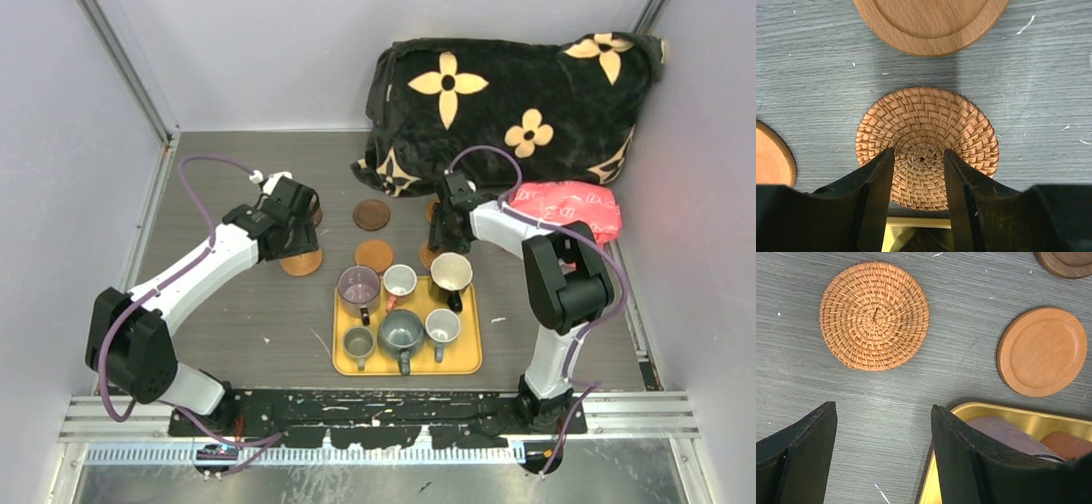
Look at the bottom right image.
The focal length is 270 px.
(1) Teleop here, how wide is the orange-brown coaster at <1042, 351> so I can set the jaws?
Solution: Around 0.090m, I'd say.
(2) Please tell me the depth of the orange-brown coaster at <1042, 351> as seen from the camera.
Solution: Roughly 0.260m.
